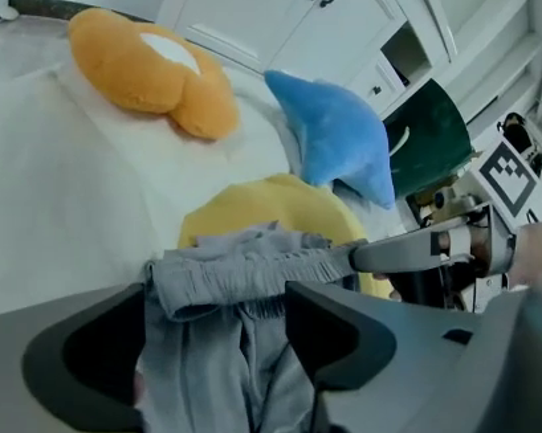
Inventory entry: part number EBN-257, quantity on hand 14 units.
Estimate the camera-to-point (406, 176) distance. 133.6 cm
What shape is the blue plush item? Like a star with rounded points
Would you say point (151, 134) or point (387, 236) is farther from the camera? Point (387, 236)
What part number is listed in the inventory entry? The part number listed is EBN-257.
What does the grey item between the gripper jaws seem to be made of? It seems to be made of soft woven fabric with a gathered, elastic-looking band.
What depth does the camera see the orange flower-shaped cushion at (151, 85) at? 16.0 cm
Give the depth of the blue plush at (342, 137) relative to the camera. 32.7 cm
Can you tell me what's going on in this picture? Gripper jaws are positioned around a bunched grey garment on a white surface, with colourful plush cushions and white cabinets behind it.
